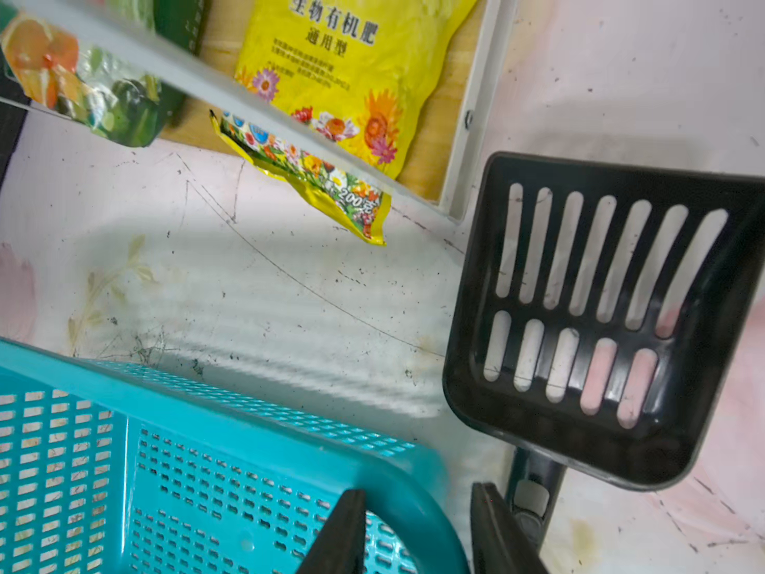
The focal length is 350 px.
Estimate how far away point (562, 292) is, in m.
0.16
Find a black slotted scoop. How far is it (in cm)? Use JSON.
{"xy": [667, 310], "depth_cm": 14.8}
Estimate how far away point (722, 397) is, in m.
0.15
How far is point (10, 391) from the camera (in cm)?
21.1
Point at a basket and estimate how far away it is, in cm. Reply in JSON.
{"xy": [127, 492], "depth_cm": 27.9}
